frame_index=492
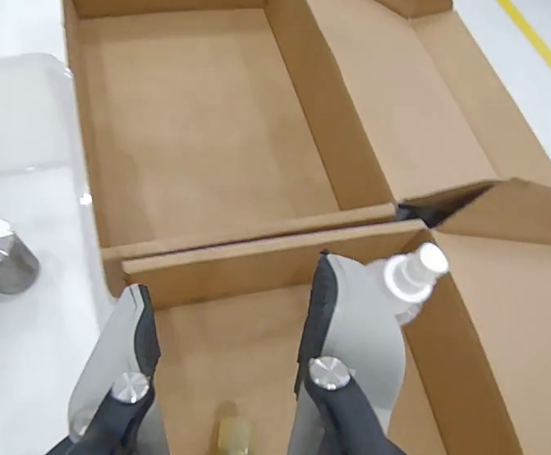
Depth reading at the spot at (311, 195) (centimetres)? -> 36.6
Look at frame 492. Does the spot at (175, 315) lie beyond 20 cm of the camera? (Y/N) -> Y
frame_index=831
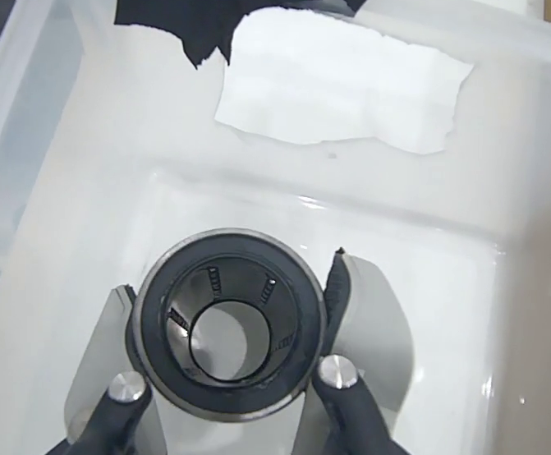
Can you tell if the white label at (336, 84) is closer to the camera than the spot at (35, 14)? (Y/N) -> N
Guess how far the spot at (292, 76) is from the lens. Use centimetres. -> 12.8
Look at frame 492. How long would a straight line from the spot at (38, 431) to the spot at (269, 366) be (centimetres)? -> 16.6
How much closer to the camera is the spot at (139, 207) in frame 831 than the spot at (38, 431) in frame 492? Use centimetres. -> 5.5
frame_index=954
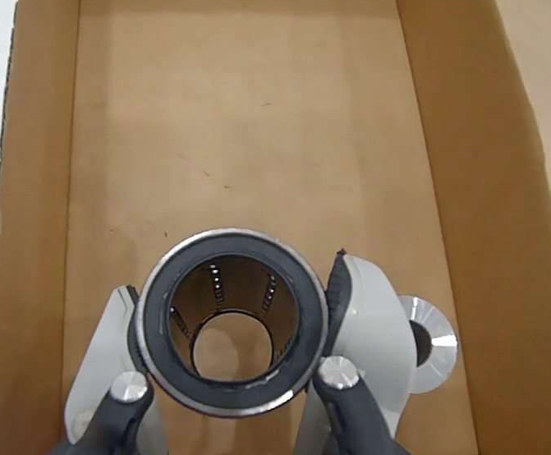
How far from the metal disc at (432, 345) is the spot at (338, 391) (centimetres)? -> 8.3
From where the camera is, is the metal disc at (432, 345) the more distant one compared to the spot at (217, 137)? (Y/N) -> N
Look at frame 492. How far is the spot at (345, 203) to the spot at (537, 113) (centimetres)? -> 150.3
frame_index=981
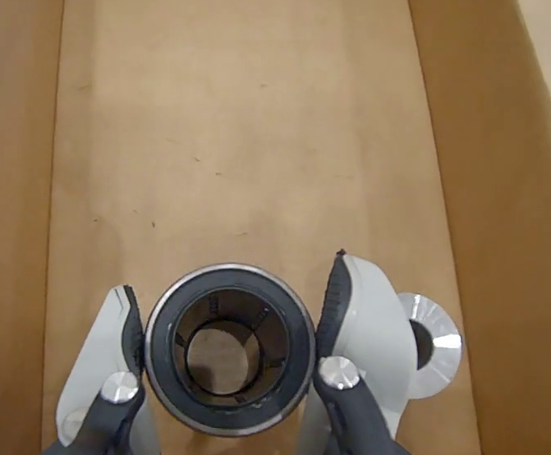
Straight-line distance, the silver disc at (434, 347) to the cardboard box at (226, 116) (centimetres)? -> 15.3
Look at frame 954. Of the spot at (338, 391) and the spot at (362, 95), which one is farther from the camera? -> spot at (362, 95)
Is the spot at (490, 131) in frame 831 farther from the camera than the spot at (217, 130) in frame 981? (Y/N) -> N
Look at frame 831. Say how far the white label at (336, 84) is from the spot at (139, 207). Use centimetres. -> 10.3
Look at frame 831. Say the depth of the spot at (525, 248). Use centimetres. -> 18.1
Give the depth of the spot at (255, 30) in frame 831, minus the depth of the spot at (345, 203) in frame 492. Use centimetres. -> -23.9
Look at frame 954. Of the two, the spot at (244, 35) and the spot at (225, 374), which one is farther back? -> spot at (244, 35)
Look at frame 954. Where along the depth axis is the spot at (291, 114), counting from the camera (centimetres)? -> 23.9
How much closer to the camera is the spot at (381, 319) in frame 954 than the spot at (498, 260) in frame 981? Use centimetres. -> 7.8
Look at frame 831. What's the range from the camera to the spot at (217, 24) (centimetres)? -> 11.5
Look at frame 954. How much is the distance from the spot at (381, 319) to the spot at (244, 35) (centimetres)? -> 21.3
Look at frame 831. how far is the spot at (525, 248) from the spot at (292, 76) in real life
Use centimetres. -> 13.2
